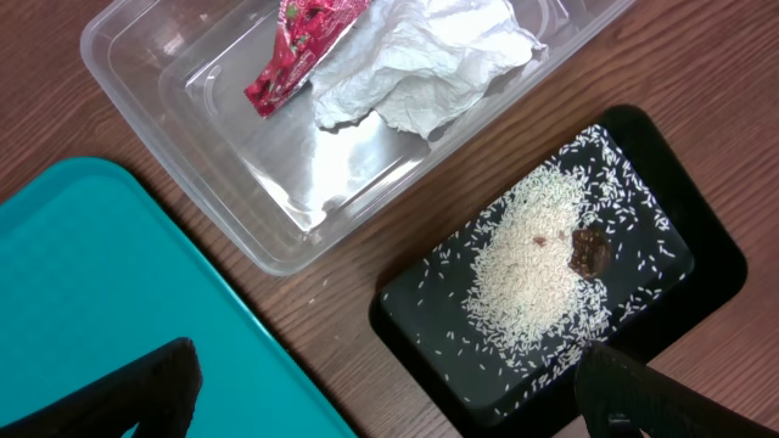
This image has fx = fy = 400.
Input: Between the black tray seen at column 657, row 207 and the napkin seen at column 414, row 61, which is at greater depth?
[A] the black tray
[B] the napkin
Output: [A]
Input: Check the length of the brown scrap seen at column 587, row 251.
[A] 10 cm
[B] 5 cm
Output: [B]
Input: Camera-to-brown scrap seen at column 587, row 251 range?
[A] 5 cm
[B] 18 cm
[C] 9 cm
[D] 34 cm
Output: [D]
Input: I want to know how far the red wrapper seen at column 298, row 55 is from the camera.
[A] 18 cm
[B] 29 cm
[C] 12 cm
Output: [B]
